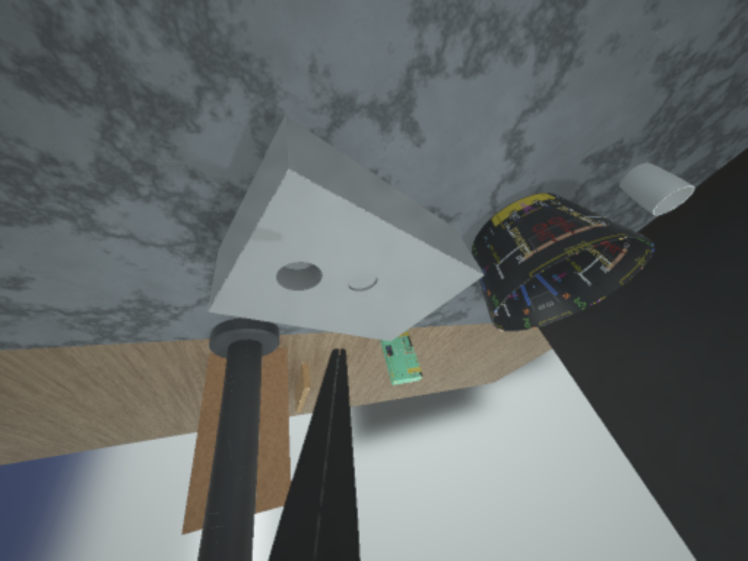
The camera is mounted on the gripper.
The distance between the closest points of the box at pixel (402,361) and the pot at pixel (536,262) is 5.6 inches.
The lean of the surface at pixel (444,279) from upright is 90 deg.
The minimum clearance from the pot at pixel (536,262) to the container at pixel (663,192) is 1.9 inches.
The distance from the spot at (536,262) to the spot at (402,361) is 9.8 inches.
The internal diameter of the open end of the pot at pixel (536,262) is 6.3 inches.
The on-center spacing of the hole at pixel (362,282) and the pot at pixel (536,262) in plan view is 8.7 inches.
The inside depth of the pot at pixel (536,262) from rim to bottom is 3.7 inches.
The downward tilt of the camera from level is 37 deg.
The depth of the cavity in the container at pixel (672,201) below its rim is 1.8 inches.
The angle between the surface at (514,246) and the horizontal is 78 deg.
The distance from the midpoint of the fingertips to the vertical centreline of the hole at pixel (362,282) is 2.8 inches.
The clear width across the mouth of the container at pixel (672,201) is 1.3 inches.
